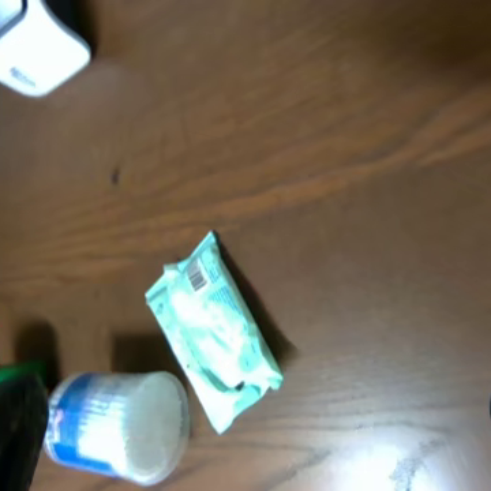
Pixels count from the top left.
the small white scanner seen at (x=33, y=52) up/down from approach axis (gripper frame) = up 6.4 centimetres
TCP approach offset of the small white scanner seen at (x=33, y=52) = 35.3 centimetres
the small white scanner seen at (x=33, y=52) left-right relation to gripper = left
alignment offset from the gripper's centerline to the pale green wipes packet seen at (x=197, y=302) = left 5.1 centimetres, down 11.2 centimetres
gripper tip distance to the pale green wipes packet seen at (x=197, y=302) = 25.3 centimetres
